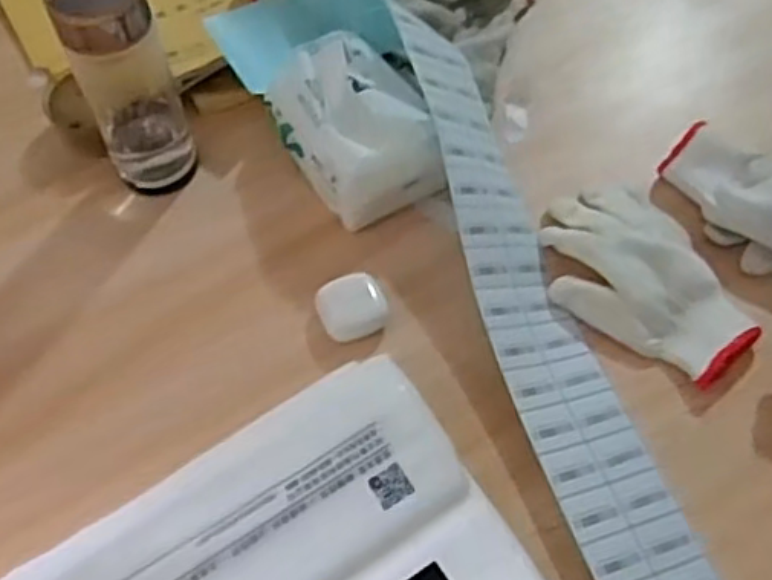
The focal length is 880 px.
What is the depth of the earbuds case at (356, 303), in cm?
65.6
